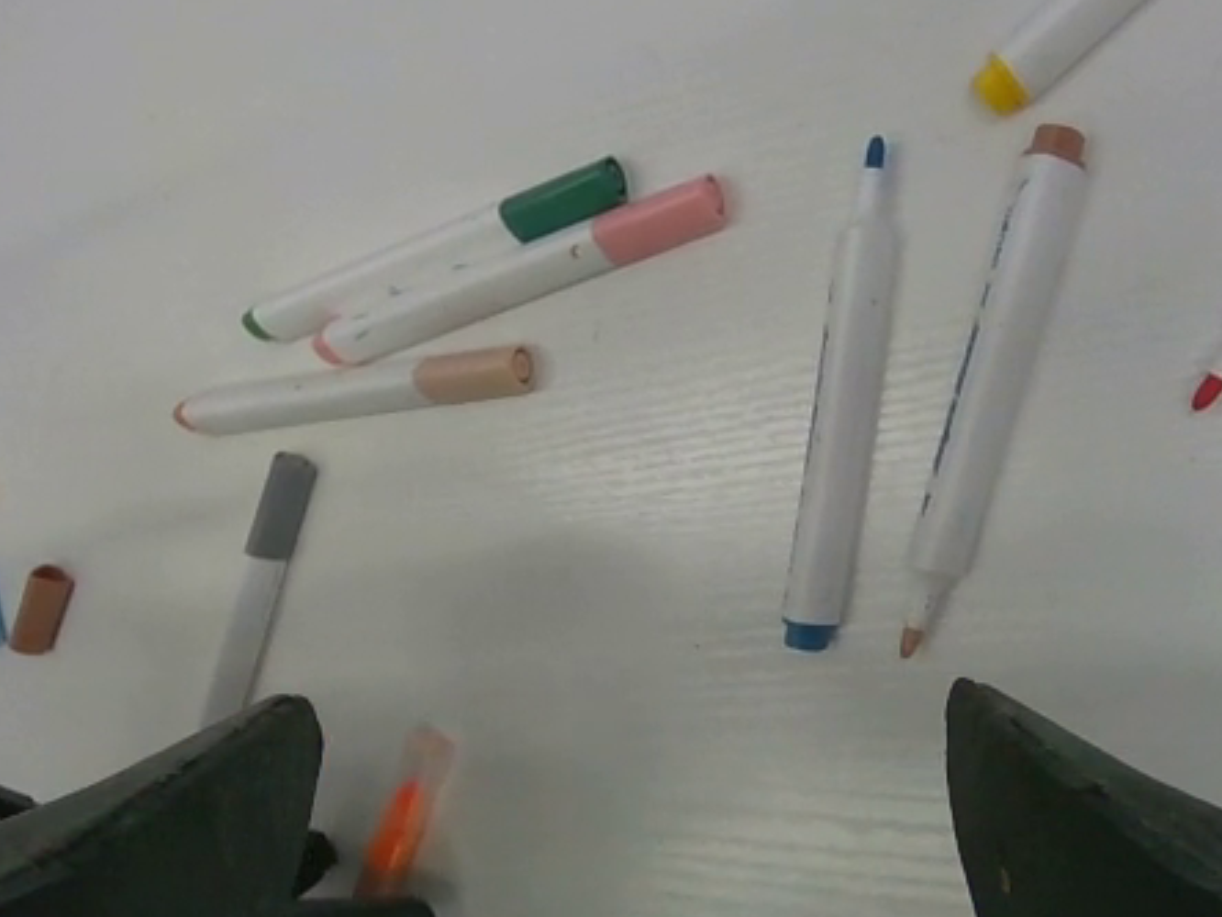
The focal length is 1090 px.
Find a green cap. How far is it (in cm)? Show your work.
Position in the image: (595, 188)
Opposite edges: (506, 225), (623, 178)
Size in pixels = √((623 − 506)² + (225 − 178)²) = 126 px
True size ≈ 3.2 cm
Distance = focal length × true size / size in pixels = 1090 × 3.2 / 126 = 27.7 cm
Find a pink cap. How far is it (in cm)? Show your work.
Position in the image: (689, 210)
Opposite edges: (599, 246), (722, 198)
Size in pixels = √((722 − 599)² + (246 − 198)²) = 132 px
True size ≈ 3.2 cm
Distance = focal length × true size / size in pixels = 1090 × 3.2 / 132 = 26.4 cm
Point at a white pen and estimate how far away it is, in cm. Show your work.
Position in the image: (1041, 216)
Opposite edges: (906, 657), (1068, 128)
Size in pixels = √((1068 − 906)² + (657 − 128)²) = 553 px
True size ≈ 11.4 cm
Distance = focal length × true size / size in pixels = 1090 × 11.4 / 553 = 22.5 cm
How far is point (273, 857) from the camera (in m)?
0.132
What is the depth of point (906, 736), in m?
0.244
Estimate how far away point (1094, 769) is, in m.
0.108
